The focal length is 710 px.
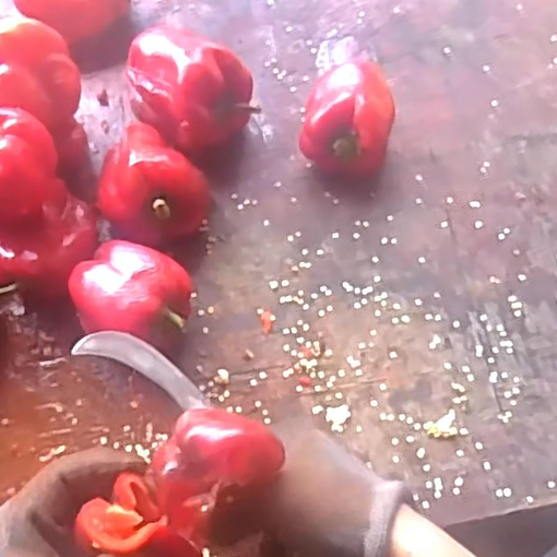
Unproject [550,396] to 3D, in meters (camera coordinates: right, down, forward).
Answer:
(0.193, 0.085, 0.510)

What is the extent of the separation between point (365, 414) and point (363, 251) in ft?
0.424

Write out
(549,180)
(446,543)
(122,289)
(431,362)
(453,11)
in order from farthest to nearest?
(453,11)
(549,180)
(431,362)
(122,289)
(446,543)

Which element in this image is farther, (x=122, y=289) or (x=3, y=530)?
(x=122, y=289)

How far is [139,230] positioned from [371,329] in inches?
7.38

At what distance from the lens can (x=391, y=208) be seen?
57.6 cm

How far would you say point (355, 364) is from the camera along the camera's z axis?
1.709 feet

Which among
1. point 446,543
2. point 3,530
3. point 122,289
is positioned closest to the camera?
point 3,530

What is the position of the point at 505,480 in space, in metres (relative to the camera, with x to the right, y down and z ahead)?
(0.153, 0.137, 0.483)

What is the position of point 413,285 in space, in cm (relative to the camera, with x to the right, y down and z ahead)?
(10.2, 0.6, 54.7)

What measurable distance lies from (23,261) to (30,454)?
0.450 ft

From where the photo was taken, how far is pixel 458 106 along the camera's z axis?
62.1 centimetres

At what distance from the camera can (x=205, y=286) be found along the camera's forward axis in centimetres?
54.9

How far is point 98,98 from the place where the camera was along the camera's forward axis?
2.047 ft

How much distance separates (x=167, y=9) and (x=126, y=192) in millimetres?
245

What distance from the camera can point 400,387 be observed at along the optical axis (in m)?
0.514

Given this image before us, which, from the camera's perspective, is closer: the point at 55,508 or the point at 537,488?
the point at 55,508

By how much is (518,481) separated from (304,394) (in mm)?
156

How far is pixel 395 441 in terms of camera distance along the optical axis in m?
0.496

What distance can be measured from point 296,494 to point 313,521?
17mm

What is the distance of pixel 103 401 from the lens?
0.507 metres

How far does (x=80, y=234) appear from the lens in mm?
528

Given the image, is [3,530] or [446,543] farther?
[446,543]
